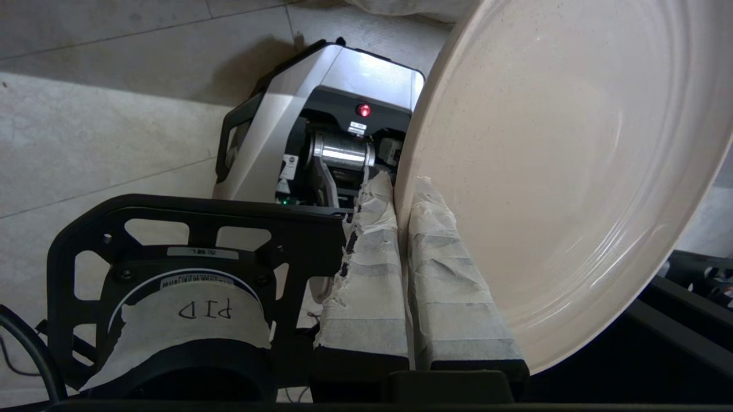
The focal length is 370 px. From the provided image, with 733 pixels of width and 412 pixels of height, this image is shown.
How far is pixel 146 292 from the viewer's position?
19.5 cm

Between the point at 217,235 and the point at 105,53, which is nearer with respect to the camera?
the point at 217,235

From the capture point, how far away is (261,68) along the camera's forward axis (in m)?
0.975

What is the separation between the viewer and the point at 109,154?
37.31 inches

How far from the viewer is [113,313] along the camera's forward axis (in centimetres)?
19.4

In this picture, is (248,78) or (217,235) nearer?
(217,235)

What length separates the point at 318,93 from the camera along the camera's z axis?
0.813m

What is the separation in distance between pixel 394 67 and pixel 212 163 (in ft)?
1.888

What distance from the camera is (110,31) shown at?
2.727 ft

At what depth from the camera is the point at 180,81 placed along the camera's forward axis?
92.6 centimetres

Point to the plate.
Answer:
(567, 172)

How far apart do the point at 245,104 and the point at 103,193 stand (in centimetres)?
51.7

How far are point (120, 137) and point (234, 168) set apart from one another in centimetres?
35.1

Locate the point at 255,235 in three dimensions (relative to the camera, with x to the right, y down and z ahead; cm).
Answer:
(-7.1, 1.5, 23.7)

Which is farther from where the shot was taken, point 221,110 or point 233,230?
point 221,110

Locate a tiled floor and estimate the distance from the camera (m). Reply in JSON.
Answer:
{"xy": [102, 114], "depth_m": 0.902}

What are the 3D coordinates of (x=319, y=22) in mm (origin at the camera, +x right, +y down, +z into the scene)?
(-125, -498, 969)

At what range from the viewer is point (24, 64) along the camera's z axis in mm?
809

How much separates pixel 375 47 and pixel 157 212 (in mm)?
971
